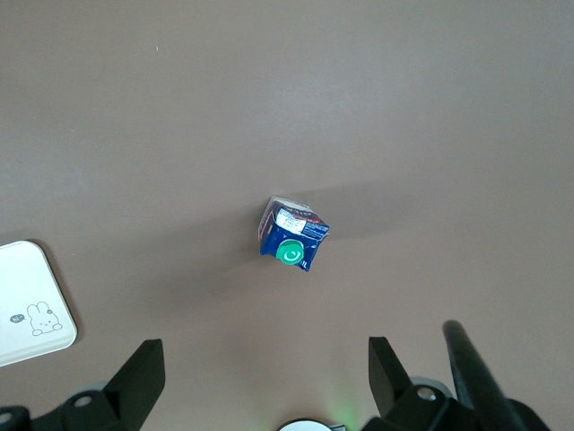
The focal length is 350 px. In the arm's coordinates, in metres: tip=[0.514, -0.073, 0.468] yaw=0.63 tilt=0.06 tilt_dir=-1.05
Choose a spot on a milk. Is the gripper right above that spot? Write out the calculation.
Milk: pixel (292, 235)
Spot straight below the gripper: (279, 226)
Error right in the picture: about 0.017 m
Error up in the picture: about -0.012 m
Picture right, in the arm's axes = (cos(yaw), sin(yaw)) = (cos(0.63), sin(0.63)) = (0.808, 0.589)
Picture up, in the arm's axes = (-sin(yaw), cos(yaw)) = (-0.589, 0.808)
Move = error right * picture right + error up * picture up = 0.017 * (0.808, 0.589) + (-0.012) * (-0.589, 0.808) = (0.021, 0.000) m
Target = tip + move = (0.514, -0.073) + (0.021, 0.000) = (0.535, -0.073) m
Distance to move = sqrt(0.021^2 + 0.000^2) = 0.021 m
Lined up (within 0.02 m)? 0.021 >= 0.02, so no
